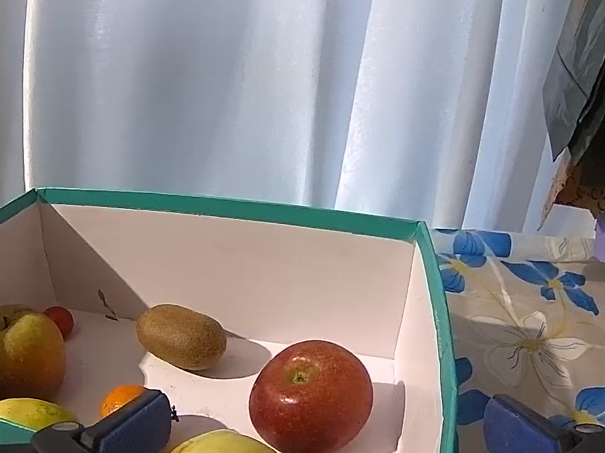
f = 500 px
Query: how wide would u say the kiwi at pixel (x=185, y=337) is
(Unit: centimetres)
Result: 3.7 cm
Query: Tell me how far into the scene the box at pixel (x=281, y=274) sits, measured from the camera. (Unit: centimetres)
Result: 32.8 cm
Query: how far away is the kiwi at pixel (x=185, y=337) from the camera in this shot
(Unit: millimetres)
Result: 303 mm
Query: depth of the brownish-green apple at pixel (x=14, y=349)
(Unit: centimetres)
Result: 24.2 cm
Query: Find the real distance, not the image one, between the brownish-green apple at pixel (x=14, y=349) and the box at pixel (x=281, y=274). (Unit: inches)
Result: 6.9 in
